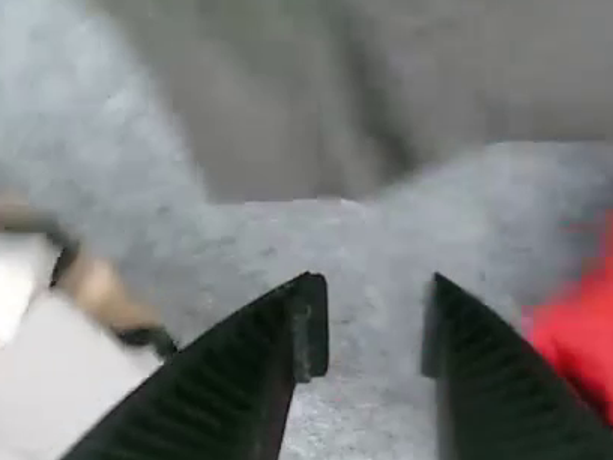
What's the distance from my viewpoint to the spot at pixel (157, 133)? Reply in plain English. About 20.3 cm.
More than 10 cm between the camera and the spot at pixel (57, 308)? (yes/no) yes
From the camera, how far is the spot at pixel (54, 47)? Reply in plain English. 19.4 cm.
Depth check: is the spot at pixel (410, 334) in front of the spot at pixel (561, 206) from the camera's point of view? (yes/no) no
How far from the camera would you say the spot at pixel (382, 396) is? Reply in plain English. Close to 24.5 cm.
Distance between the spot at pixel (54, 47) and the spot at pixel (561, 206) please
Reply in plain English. Somewhere around 14.9 cm.
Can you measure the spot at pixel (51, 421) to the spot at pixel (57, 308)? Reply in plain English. Just about 3.7 cm.
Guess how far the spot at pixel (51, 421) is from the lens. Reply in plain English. The spot at pixel (51, 421) sits about 23.9 cm away.
